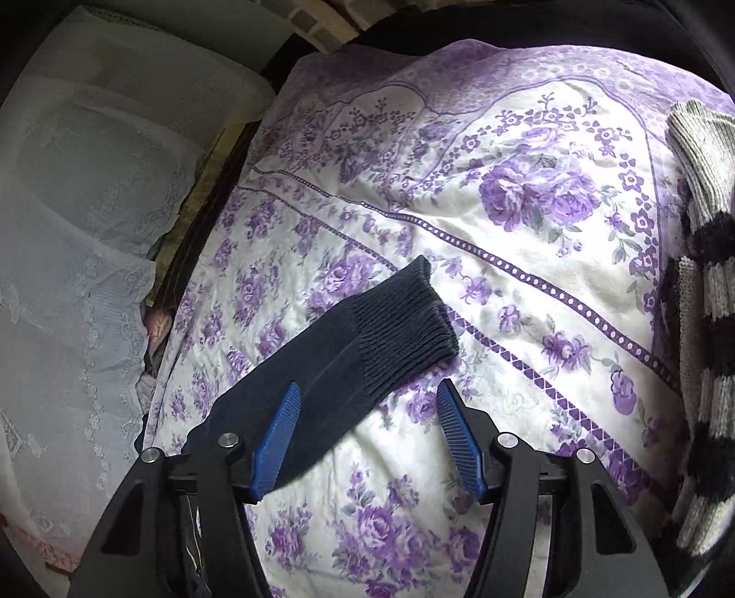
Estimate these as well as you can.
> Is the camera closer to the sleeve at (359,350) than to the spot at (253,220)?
Yes
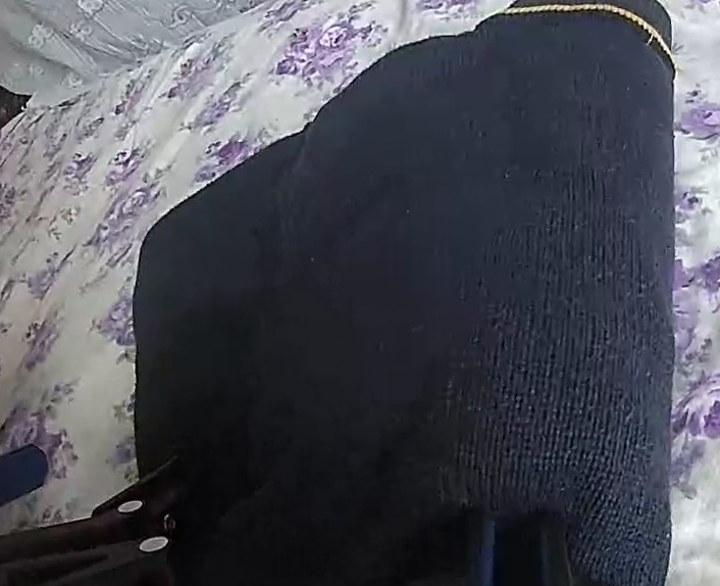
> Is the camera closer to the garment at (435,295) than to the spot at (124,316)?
Yes
